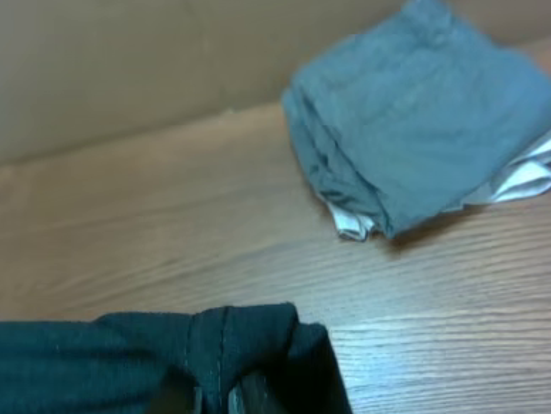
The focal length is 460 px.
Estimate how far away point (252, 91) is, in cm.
77.0
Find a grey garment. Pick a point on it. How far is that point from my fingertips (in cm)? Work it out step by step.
Where the fingertips would meet: at (213, 366), depth ≈ 9.5 cm
Grey garment: at (419, 105), depth ≈ 56.6 cm
Ahead = object depth − fingertip depth = 56.6 − 9.5 = 47.1 cm
Right of the fingertips ≈ 25.3 cm
Down from the fingertips ≈ -14.7 cm
Total distance = √(ahead² + right² + down²) = √(47.1² + 25.3² + (-14.7)²) = 55.4 cm
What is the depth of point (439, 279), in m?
0.552
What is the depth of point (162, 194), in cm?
74.2
